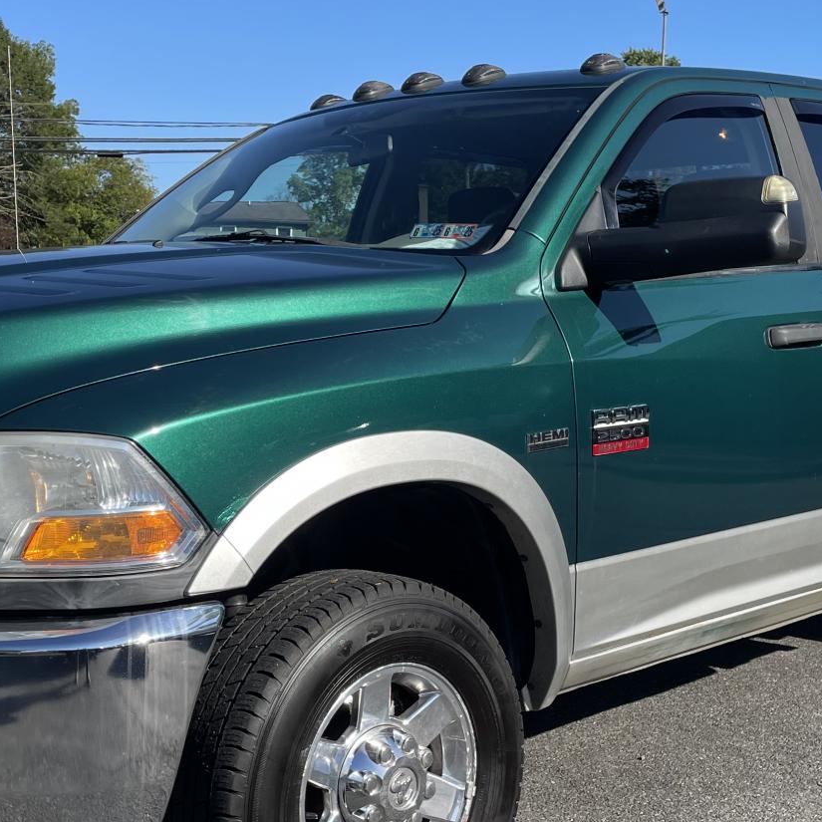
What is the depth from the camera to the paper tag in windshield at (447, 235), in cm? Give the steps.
Edges: (408, 235), (484, 235)
Physical size across the view ≈ 18.5 cm
Apparent size = 484 − 408 = 76 px
Focal length ≈ 1500 px
Depth = focal length × physical size ÷ apparent size = 1500 × 18.5 ÷ 76 = 365.1 cm
